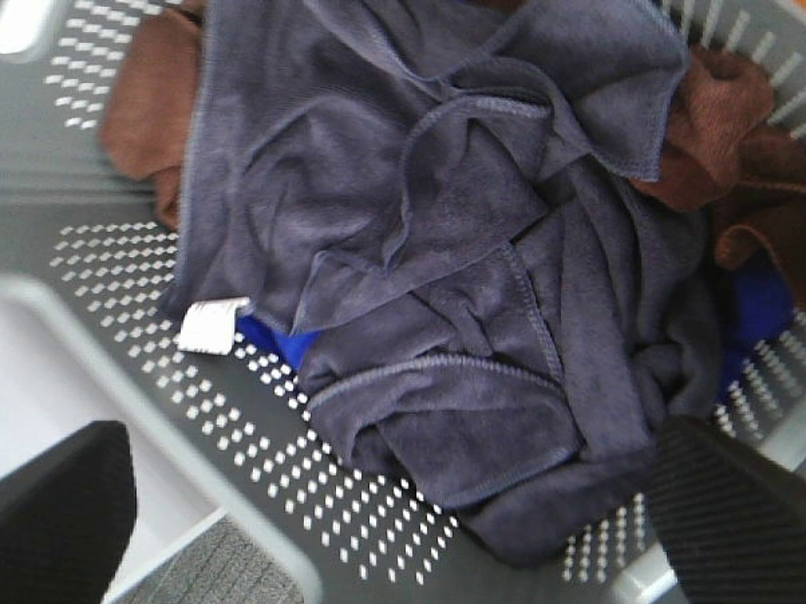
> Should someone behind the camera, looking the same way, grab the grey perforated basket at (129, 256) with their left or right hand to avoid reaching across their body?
left
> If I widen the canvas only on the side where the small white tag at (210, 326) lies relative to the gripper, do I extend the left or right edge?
left
